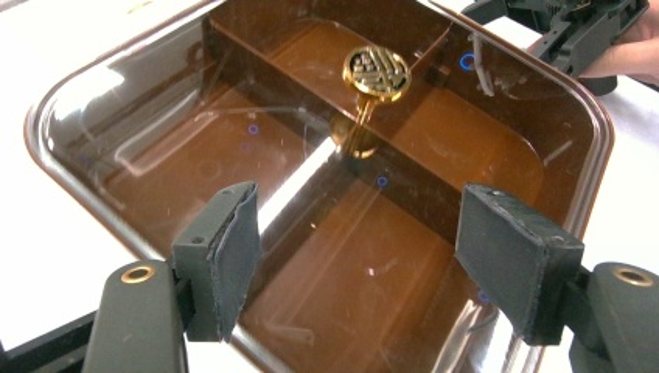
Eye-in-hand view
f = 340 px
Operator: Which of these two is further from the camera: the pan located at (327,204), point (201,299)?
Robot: The pan located at (327,204) is the more distant one.
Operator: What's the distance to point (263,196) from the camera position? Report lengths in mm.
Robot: Looks like 215 mm.
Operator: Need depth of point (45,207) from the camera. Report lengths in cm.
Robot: That's 19.7 cm.
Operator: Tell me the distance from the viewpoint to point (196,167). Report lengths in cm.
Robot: 21.9 cm from the camera.
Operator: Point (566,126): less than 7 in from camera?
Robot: nope
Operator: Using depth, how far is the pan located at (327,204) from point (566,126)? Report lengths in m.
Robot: Close to 0.177 m.
